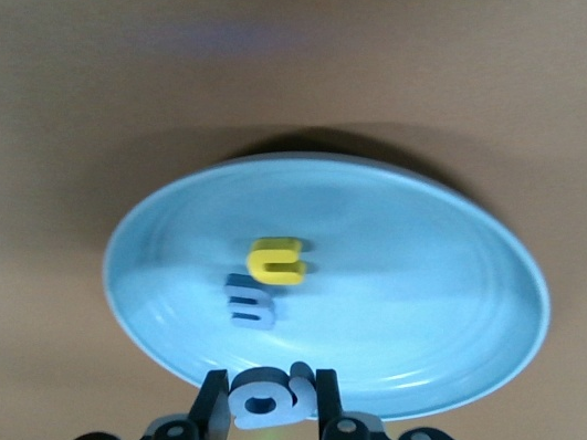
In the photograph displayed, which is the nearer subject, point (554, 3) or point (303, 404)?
point (554, 3)

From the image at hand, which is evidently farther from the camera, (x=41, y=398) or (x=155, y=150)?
(x=41, y=398)

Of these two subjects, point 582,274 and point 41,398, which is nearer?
point 582,274

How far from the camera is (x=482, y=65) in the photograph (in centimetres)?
13.0

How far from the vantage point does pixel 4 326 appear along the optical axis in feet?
0.941

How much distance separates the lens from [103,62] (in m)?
0.146

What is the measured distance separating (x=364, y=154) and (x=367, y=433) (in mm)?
92

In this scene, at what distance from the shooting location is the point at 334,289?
20.2 cm

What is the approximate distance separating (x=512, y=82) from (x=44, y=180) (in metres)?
0.187

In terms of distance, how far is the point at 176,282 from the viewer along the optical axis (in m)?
0.211

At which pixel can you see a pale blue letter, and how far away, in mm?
(271, 397), 149 mm

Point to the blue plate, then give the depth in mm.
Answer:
(420, 287), 194 mm

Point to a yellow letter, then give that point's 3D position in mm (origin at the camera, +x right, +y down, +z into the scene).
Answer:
(276,262), at (-7, 19, 191)

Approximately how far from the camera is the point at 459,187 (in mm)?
160

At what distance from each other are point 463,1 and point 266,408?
146 millimetres

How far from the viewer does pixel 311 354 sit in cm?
24.3

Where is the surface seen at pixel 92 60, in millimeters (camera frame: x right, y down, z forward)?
(-68, -54, 146)

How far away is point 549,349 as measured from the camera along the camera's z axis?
0.223 m

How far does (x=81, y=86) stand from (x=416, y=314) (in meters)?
0.172

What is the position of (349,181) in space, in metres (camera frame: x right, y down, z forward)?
(0.020, -0.014, 0.156)
